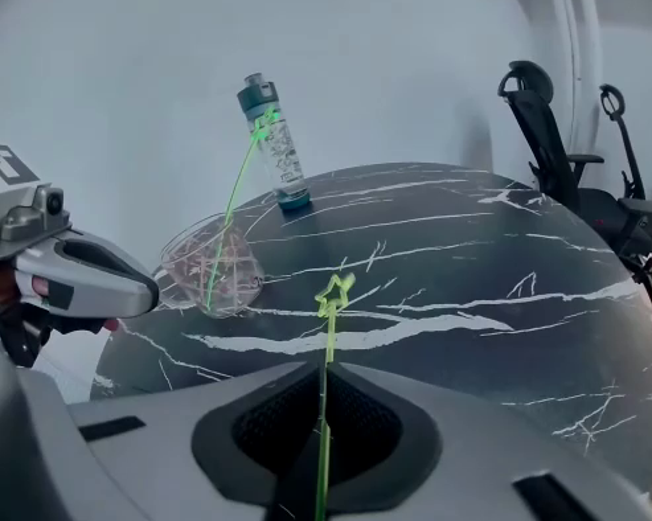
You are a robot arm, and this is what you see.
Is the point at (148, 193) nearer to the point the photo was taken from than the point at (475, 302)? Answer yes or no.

no

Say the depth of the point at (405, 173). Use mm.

417 millimeters

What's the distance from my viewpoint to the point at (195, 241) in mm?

225 millimeters

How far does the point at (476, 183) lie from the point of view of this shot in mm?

307 millimeters

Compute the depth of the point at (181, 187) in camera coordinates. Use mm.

563 millimeters

